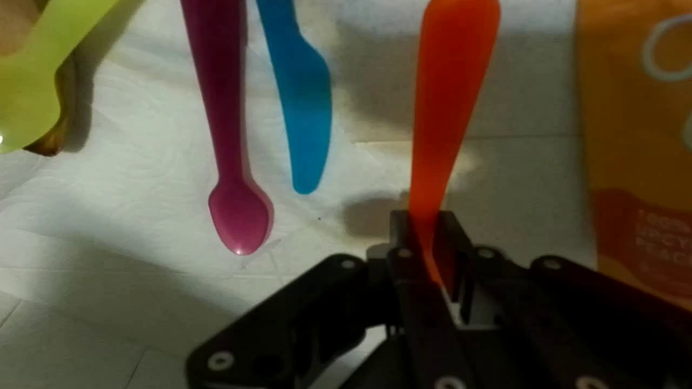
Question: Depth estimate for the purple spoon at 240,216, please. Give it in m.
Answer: Approx. 0.215 metres.

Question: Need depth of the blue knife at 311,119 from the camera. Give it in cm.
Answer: Approx. 17.8 centimetres.

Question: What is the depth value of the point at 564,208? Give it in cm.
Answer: Approx. 19.7 centimetres.

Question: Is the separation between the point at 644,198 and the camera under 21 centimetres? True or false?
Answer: True.

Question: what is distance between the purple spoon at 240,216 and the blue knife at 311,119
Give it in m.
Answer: Approx. 0.072 metres.

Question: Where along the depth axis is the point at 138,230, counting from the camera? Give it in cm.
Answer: Approx. 24.9 centimetres.

